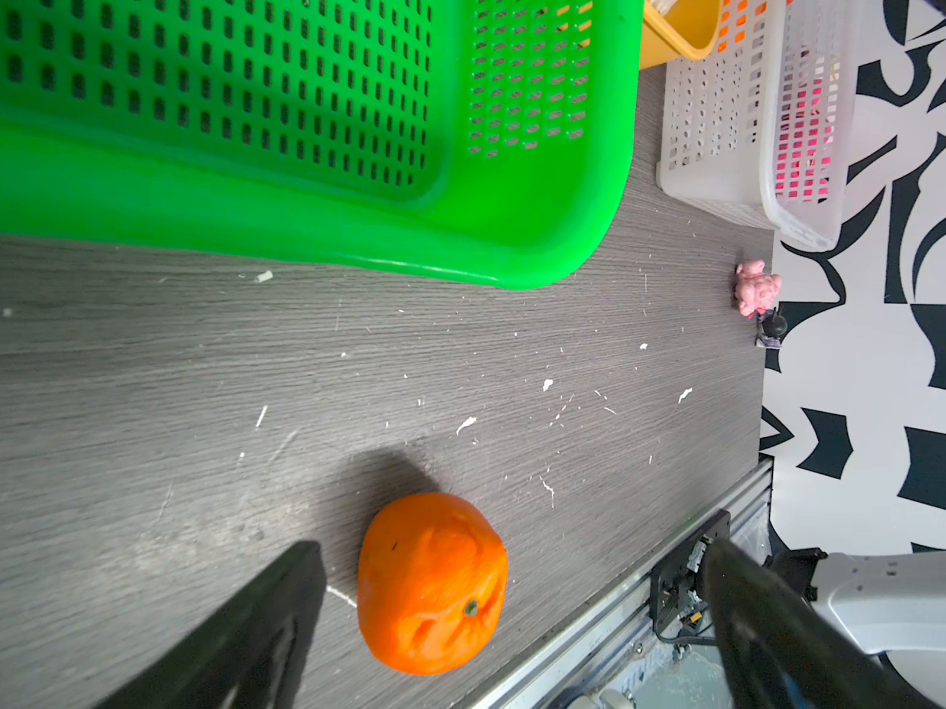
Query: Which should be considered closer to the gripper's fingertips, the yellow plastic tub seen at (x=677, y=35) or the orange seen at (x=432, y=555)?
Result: The orange
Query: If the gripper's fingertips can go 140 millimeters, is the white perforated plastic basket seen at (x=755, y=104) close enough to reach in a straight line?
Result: No
